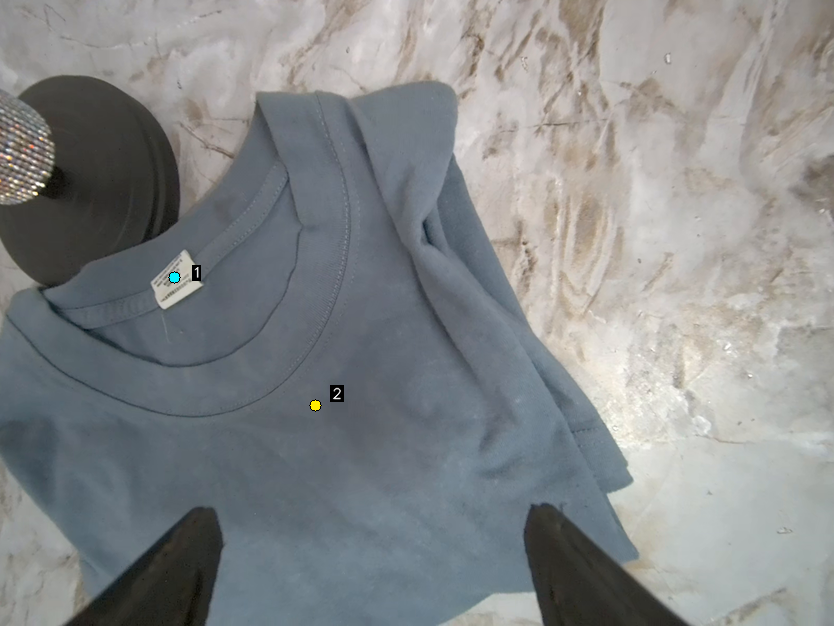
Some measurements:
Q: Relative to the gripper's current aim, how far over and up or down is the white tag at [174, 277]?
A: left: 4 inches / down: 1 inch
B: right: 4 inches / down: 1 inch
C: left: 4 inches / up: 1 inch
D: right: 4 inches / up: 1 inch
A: C: left: 4 inches / up: 1 inch
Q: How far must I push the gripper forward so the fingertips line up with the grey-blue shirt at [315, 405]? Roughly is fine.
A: 3 inches
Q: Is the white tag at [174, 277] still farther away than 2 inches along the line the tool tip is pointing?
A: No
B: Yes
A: B: Yes
